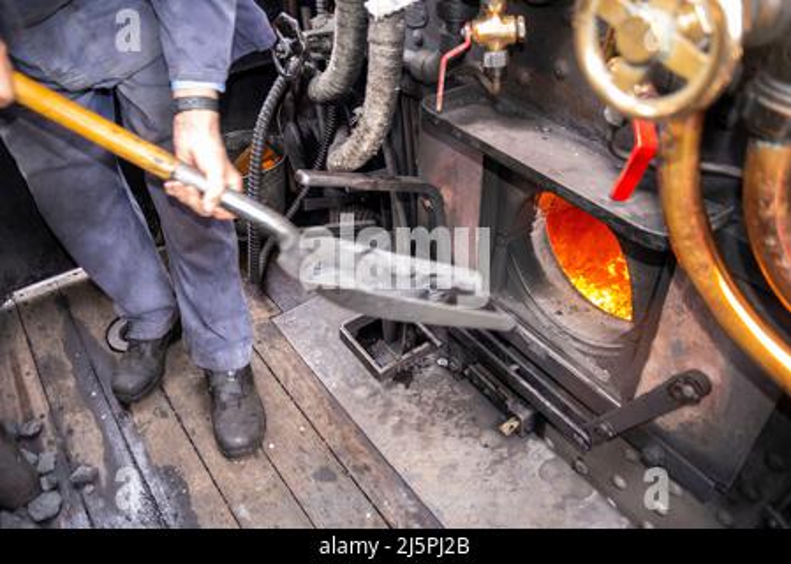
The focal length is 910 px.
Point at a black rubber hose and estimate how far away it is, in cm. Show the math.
Pixel: (259, 157)
Endpoints: (251, 279), (293, 57)
Span in the image = sqrt((293 - 251)**2 + (279 - 57)**2) = 226 px
Actual span ~ 59.2 cm
Depth = focal length * actual span / span in the image = 910 * 59.2 / 226 = 238.4 cm
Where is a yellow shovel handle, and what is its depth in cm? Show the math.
Pixel: (94, 127)
Endpoints: (13, 78), (175, 170)
Span in the image = sqrt((175 - 13)**2 + (170 - 78)**2) = 186 px
Actual span ~ 35.2 cm
Depth = focal length * actual span / span in the image = 910 * 35.2 / 186 = 172.2 cm
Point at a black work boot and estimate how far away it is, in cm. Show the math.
Pixel: (236, 411)
Endpoints: (229, 372), (243, 455)
Span in the image = sqrt((243 - 229)**2 + (455 - 372)**2) = 84 px
Actual span ~ 20.5 cm
Depth = focal length * actual span / span in the image = 910 * 20.5 / 84 = 222.1 cm
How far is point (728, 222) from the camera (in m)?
1.655
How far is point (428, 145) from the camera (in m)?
2.117
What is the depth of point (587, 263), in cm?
224.4
